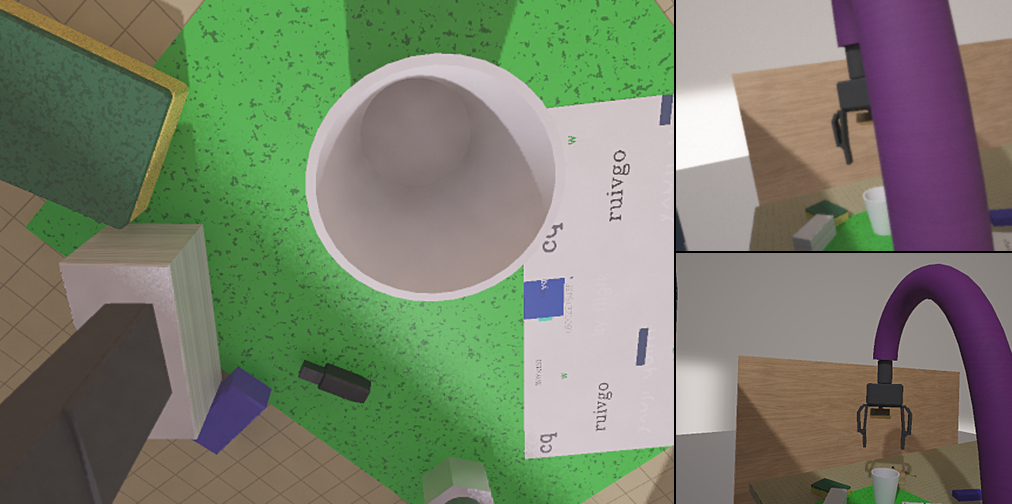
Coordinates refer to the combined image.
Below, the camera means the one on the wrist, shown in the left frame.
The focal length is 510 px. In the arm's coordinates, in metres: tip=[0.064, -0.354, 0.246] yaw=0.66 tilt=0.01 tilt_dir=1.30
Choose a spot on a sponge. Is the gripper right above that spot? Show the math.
Sponge: pixel (24, 96)
Spot straight below the gripper: (398, 145)
Offset right in the picture: about -0.147 m
Offset up in the picture: about 0.027 m
Picture right, in the arm's axes = (cos(yaw), sin(yaw)) = (cos(0.66), sin(0.66)) = (0.790, 0.613)
Picture up, in the arm's axes = (-sin(yaw), cos(yaw)) = (-0.613, 0.790)
Move = offset right * picture right + offset up * picture up = -0.147 * (0.790, 0.613) + 0.027 * (-0.613, 0.790) = (-0.133, -0.069) m
Goal = tip + move = (0.064, -0.354) + (-0.133, -0.069) = (-0.069, -0.423) m
Length of the move = sqrt((-0.133)^2 + (-0.069)^2) = 0.150 m
Lined up (within 0.02 m)? 0.150 >= 0.02, so no
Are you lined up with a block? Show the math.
Block: pixel (176, 298)
Spot straight below the gripper: (398, 145)
Offset right in the picture: about -0.096 m
Offset up in the picture: about -0.055 m
Picture right, in the arm's axes = (cos(yaw), sin(yaw)) = (cos(0.66), sin(0.66)) = (0.790, 0.613)
Picture up, in the arm's axes = (-sin(yaw), cos(yaw)) = (-0.613, 0.790)
Move = offset right * picture right + offset up * picture up = -0.096 * (0.790, 0.613) + (-0.055) * (-0.613, 0.790) = (-0.042, -0.102) m
Goal = tip + move = (0.064, -0.354) + (-0.042, -0.102) = (0.022, -0.456) m
Length of the move = sqrt((-0.042)^2 + (-0.102)^2) = 0.110 m
Lined up (within 0.02 m)? 0.110 >= 0.02, so no
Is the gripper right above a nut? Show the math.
Nut: pixel (457, 483)
Spot straight below the gripper: (398, 145)
Offset right in the picture: about 0.032 m
Offset up in the picture: about -0.193 m
Picture right, in the arm's axes = (cos(yaw), sin(yaw)) = (cos(0.66), sin(0.66)) = (0.790, 0.613)
Picture up, in the arm's axes = (-sin(yaw), cos(yaw)) = (-0.613, 0.790)
Move = offset right * picture right + offset up * picture up = 0.032 * (0.790, 0.613) + (-0.193) * (-0.613, 0.790) = (0.144, -0.133) m
Goal = tip + move = (0.064, -0.354) + (0.144, -0.133) = (0.208, -0.487) m
Length of the move = sqrt(0.144^2 + (-0.133)^2) = 0.196 m
Lined up (within 0.02 m)? 0.196 >= 0.02, so no
